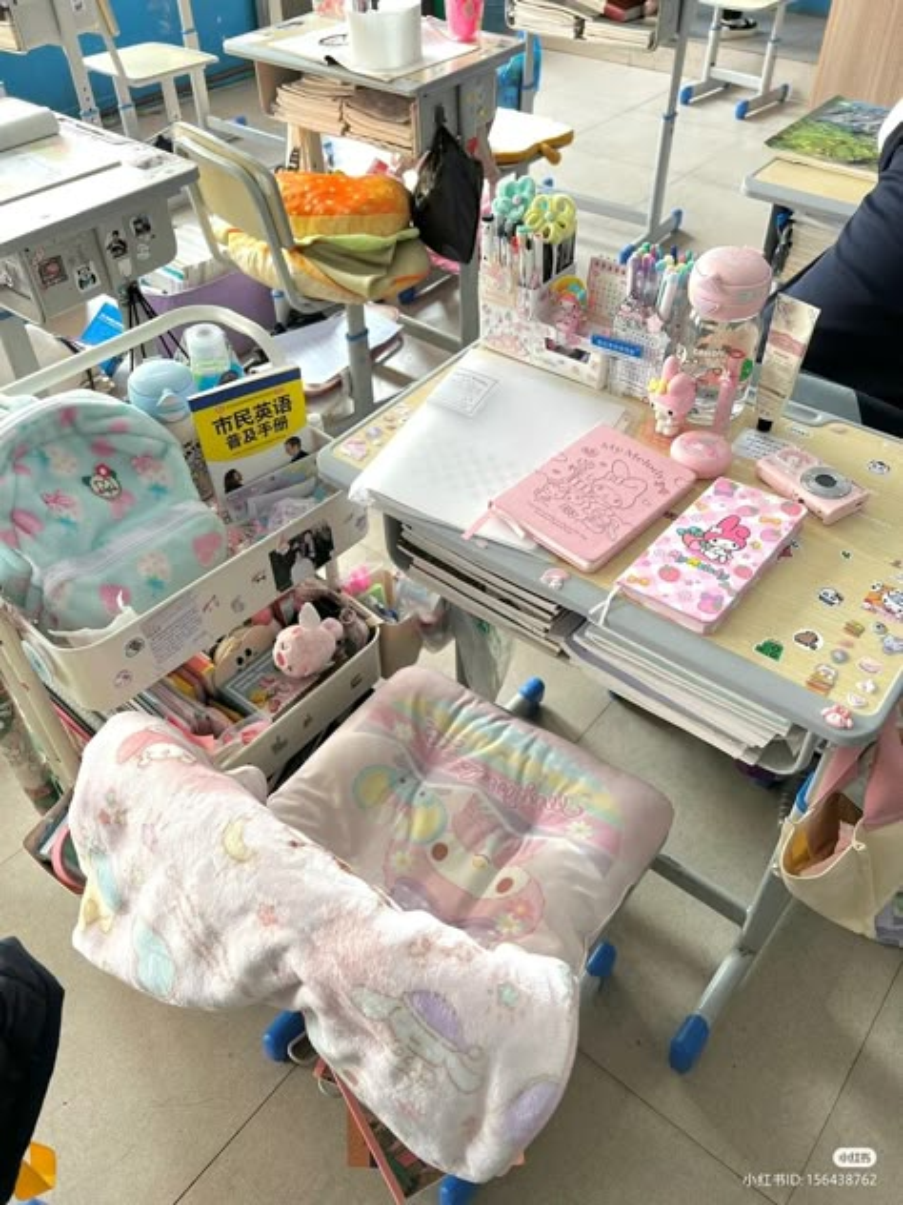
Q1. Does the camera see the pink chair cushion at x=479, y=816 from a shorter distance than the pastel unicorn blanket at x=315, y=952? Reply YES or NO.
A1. NO.

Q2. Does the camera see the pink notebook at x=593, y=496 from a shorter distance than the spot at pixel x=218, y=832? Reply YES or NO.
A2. NO.

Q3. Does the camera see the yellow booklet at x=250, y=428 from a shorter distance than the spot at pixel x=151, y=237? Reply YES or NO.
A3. YES.

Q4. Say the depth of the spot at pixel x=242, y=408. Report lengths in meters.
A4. Roughly 1.476 meters from the viewpoint.

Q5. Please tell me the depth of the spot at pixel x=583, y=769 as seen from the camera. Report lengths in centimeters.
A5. Somewhere near 142.1 centimeters.

